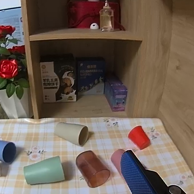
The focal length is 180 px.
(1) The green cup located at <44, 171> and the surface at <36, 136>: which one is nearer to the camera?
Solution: The green cup located at <44, 171>, it seems.
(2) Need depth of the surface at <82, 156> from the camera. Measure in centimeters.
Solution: It's roughly 48 cm from the lens.
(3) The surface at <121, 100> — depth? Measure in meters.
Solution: Its depth is about 0.84 m.
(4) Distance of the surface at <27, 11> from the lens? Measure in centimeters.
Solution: Approximately 51 cm.
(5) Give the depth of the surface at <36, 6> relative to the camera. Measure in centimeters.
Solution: That's 70 cm.
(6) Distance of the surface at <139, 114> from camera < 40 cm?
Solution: No
